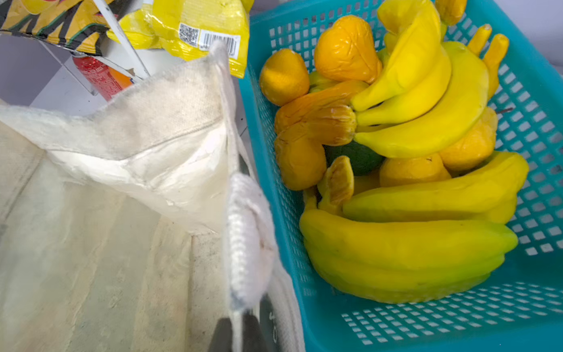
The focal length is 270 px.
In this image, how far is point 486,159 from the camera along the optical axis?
0.290 meters

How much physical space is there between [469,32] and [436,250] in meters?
0.229

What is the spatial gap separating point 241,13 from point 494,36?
0.221 meters

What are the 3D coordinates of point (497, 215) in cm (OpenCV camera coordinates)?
(17.4, 3.1, 26.0)

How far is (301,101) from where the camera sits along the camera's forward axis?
0.343 meters

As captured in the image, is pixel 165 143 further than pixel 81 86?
No

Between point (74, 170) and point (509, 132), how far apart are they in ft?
1.244

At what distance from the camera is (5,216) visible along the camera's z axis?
0.427 ft

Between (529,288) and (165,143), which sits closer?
(165,143)

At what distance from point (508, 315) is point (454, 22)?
0.255 metres

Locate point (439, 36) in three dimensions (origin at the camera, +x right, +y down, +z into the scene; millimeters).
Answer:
(123, -105, 244)

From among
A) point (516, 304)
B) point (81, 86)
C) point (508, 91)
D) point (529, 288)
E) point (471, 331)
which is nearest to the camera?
point (471, 331)

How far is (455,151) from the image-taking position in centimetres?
28.0

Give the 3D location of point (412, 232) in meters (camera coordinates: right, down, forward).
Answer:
(0.096, 0.040, 0.226)

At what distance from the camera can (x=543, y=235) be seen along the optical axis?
29.0cm

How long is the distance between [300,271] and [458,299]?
0.144 m

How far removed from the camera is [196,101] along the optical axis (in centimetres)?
13.0

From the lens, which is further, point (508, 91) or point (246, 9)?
point (508, 91)

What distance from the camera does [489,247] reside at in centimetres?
22.5

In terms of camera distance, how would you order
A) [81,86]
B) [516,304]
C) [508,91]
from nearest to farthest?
[516,304] < [508,91] < [81,86]

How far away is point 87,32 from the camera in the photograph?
22.7cm

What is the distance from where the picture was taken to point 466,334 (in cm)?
20.4

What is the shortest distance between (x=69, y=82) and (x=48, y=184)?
43.4 cm
